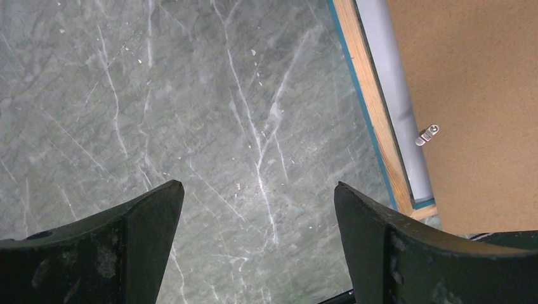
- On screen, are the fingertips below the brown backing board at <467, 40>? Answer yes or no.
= yes
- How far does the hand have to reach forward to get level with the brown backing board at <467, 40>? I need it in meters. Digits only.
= 0.122
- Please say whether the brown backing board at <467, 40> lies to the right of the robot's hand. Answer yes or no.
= yes
